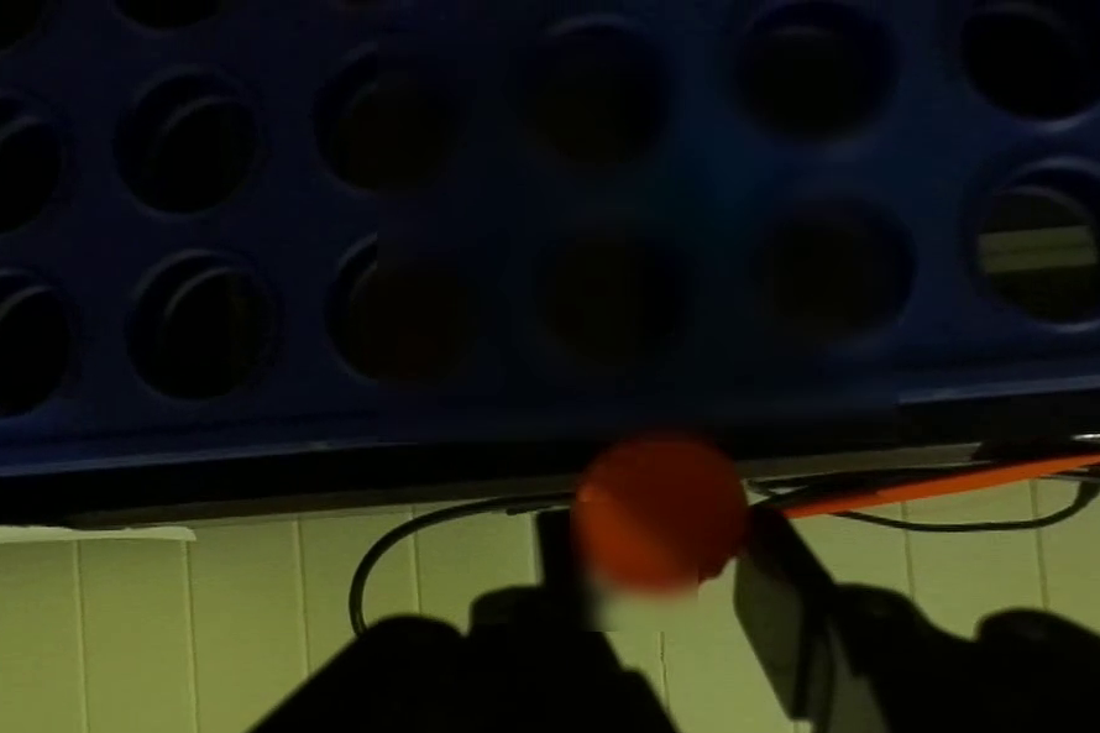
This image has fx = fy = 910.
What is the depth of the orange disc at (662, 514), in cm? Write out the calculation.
True size: about 2.9 cm
Edge pixels: (572, 514), (747, 514)
Size in the image = 747 - 572 = 175 px
Depth = focal length * true size / size in the image = 910 * 2.9 / 175 = 15.1 cm
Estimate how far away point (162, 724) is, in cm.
64.4
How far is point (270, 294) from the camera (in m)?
0.149
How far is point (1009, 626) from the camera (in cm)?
12.1
